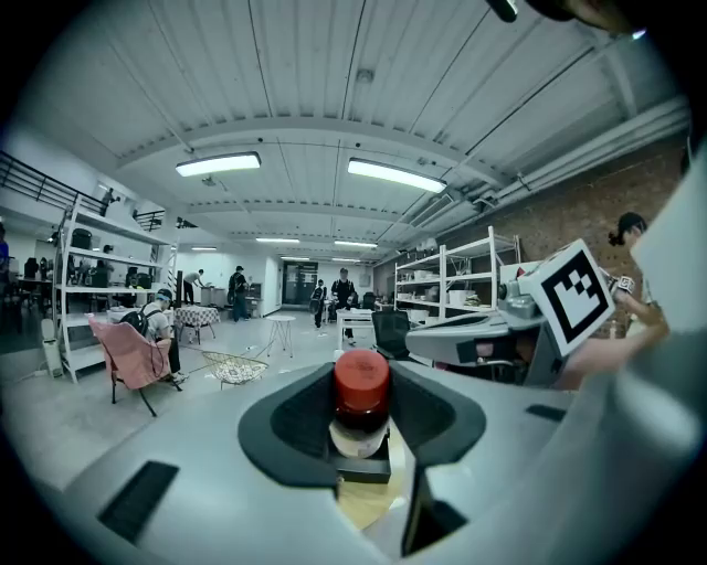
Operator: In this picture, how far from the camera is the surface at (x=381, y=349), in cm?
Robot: 153.7 cm
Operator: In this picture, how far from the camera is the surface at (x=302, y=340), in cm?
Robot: 355.0 cm
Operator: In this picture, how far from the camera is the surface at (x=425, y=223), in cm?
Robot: 326.7 cm
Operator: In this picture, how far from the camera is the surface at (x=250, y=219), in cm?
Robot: 367.5 cm
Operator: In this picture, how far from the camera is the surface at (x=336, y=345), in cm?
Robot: 335.7 cm
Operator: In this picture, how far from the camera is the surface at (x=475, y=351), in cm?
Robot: 12.7 cm
